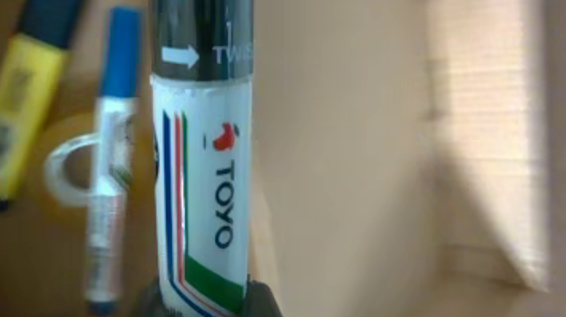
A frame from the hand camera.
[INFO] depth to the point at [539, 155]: 0.300 meters
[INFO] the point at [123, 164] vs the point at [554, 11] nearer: the point at [123, 164]
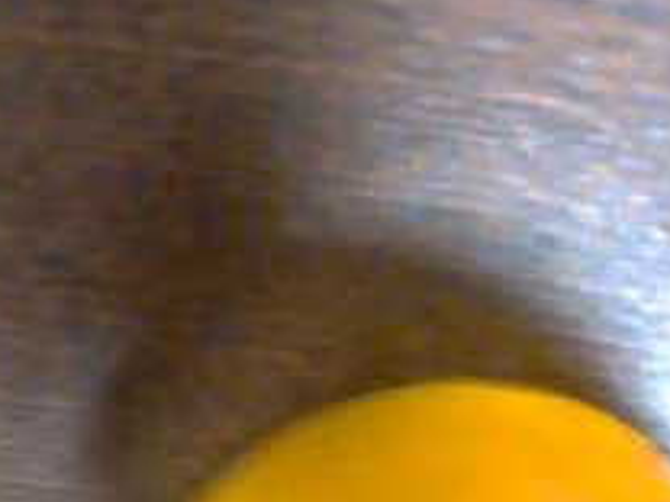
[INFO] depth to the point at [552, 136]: 0.085 meters
